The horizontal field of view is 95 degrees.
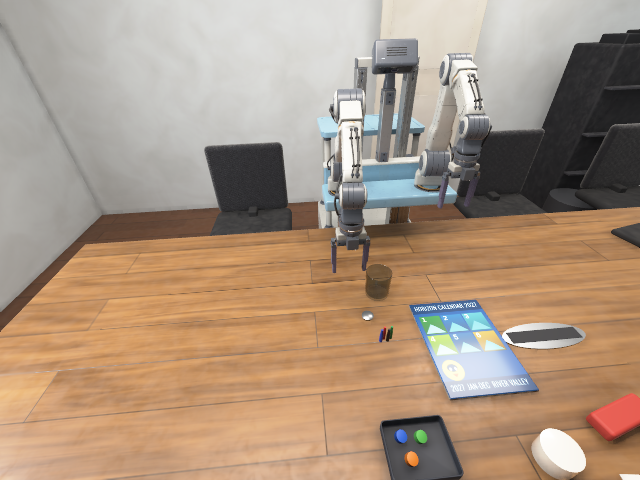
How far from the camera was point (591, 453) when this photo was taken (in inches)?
25.68

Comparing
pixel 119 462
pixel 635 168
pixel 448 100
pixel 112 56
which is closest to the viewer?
pixel 119 462

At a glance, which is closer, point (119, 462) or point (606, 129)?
point (119, 462)

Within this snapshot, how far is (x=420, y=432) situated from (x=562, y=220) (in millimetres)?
1336

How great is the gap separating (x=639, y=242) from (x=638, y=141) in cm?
127.3

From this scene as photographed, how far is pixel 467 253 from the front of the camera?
1.243m

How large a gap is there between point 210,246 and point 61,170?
91.84 inches

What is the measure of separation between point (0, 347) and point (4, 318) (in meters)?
1.562

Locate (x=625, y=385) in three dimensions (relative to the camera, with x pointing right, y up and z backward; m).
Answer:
(0.808, -0.385, -0.773)

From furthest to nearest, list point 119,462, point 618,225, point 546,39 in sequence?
point 546,39
point 618,225
point 119,462

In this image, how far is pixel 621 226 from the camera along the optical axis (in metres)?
1.377

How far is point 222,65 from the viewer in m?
2.436

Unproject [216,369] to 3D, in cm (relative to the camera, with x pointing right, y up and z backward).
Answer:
(-29.8, -37.3, -84.1)

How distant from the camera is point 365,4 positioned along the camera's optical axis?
2.282 m

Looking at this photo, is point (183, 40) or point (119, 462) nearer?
point (119, 462)

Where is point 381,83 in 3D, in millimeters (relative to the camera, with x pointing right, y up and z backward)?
(525, 1337, -2495)

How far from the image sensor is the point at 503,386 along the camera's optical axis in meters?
0.769

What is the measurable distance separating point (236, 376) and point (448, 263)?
0.893m

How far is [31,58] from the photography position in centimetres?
230.4

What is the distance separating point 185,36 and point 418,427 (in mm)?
2912

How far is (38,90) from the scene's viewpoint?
7.973 ft

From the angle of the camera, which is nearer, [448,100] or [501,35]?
[448,100]

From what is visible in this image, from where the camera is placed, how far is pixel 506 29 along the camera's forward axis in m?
2.455
